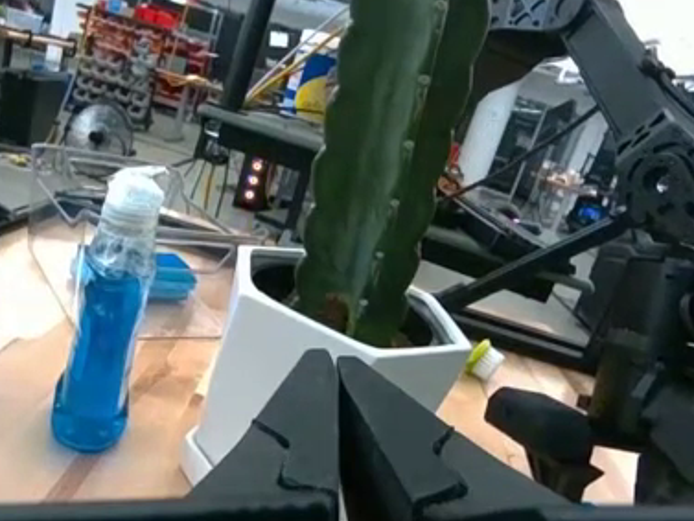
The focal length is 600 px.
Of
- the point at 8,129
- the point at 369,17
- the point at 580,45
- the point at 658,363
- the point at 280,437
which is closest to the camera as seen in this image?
the point at 280,437

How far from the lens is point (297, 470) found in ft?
0.209

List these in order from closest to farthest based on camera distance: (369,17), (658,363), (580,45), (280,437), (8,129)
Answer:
1. (280,437)
2. (369,17)
3. (658,363)
4. (580,45)
5. (8,129)

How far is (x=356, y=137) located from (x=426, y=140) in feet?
0.110

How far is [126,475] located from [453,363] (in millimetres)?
204

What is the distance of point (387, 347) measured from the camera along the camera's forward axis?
1.061 feet

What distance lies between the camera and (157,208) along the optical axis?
0.328 meters

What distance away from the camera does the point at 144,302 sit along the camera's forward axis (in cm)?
34.1

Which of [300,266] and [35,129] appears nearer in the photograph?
[300,266]

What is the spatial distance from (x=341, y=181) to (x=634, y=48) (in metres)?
0.299

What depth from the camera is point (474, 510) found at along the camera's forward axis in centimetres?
5.7

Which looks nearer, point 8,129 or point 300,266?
point 300,266

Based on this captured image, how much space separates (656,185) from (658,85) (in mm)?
96

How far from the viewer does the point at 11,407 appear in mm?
367

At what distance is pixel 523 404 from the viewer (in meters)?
0.409

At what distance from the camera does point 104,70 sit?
3.891 m

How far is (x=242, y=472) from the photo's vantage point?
0.207 ft

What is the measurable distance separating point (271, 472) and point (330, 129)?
0.250 m

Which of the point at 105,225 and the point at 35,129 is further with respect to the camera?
the point at 35,129

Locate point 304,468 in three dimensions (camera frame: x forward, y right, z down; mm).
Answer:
(64, -5, 23)

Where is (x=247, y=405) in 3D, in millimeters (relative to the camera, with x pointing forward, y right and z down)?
(287, -49, 71)

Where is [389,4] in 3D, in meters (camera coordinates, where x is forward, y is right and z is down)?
(0.273, 0.018, -0.115)
